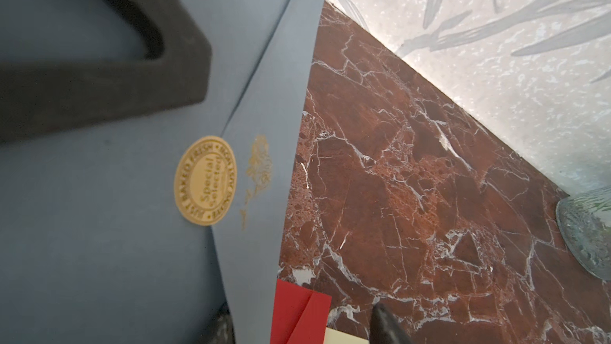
<question>Which vertical direction in the frame gets the round gold seal over to the red envelope?
a. down b. up</question>
<answer>a.</answer>
<question>Considering only the image, should the round gold seal be slid left or right to align with the gripper?
a. left b. right</question>
<answer>b.</answer>
<question>Would a person carrying the red envelope over to the round gold seal have to move it toward the right or the left side of the photo?
a. left b. right</question>
<answer>a.</answer>
